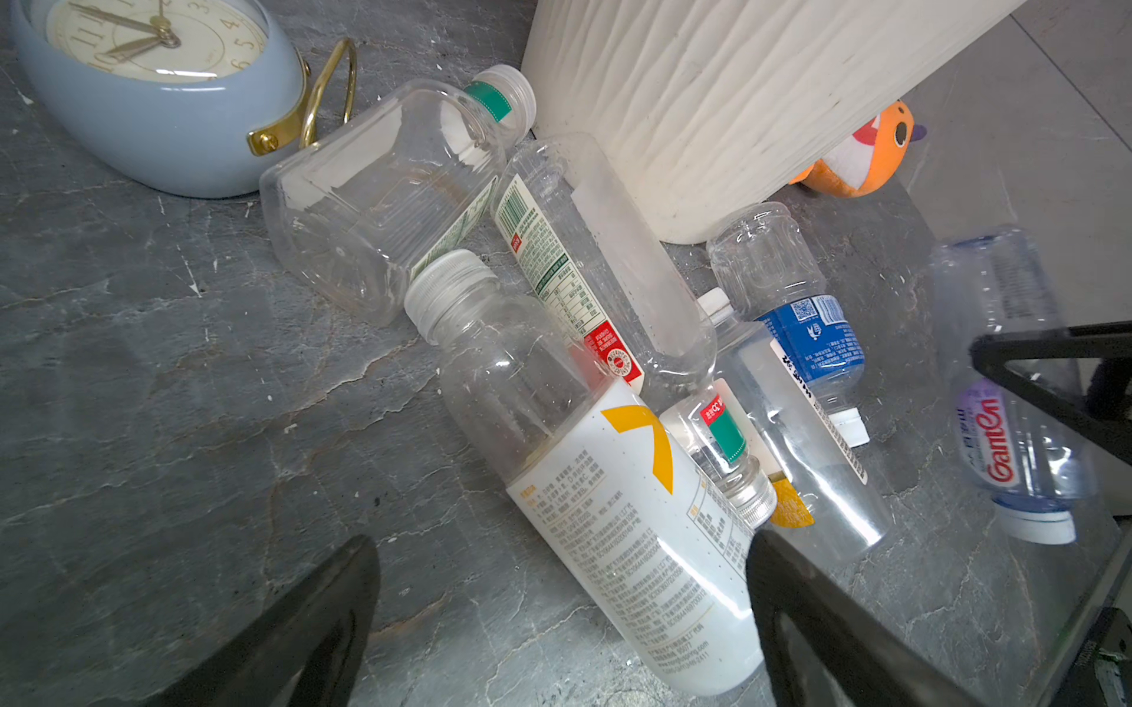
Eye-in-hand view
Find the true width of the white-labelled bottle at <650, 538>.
about 0.06 m
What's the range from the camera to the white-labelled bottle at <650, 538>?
about 0.14 m
